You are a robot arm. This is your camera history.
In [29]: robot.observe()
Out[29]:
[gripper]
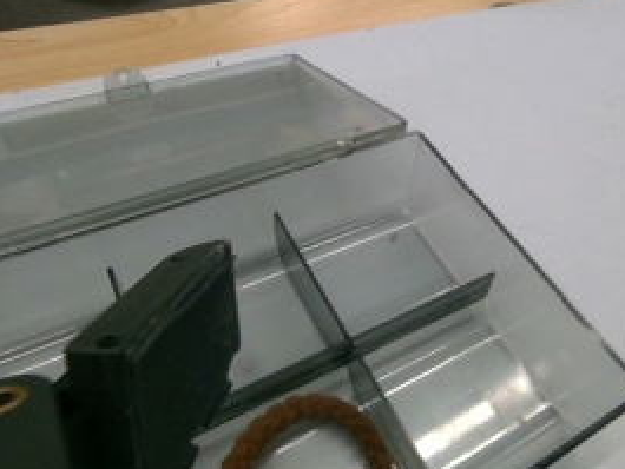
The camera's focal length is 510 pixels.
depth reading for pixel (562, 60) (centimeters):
31.5
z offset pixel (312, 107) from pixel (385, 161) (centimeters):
4.5
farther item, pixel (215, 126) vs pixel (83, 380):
pixel (215, 126)
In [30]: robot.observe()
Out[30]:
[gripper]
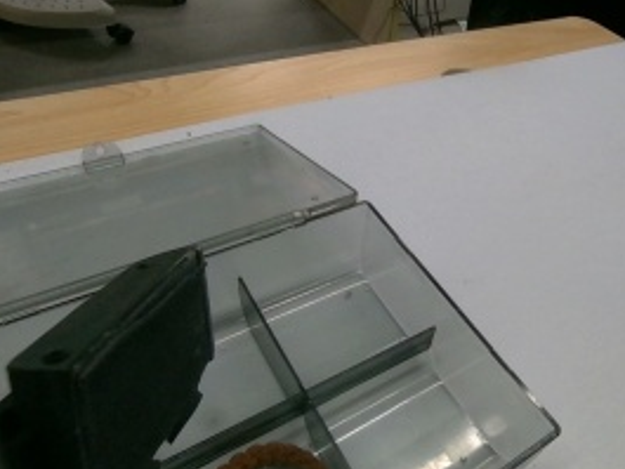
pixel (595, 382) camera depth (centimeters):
21.6
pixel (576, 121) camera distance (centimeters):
36.6
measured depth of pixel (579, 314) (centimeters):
24.2
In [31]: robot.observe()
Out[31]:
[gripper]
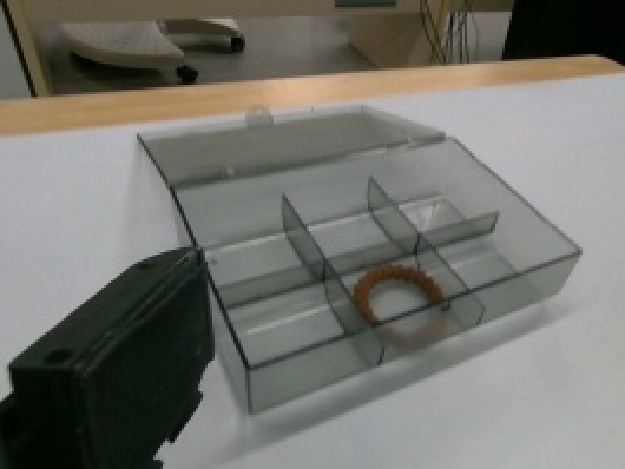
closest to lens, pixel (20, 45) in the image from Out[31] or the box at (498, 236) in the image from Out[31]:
box at (498, 236) in the image from Out[31]
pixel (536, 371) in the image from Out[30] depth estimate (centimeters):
22.0
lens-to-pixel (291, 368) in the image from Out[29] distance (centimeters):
16.4
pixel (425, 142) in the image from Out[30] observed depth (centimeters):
33.4
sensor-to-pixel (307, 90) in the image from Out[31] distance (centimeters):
51.2
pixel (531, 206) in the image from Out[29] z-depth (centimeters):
23.4
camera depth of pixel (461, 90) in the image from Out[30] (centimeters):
38.3
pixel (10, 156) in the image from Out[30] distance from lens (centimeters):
33.6
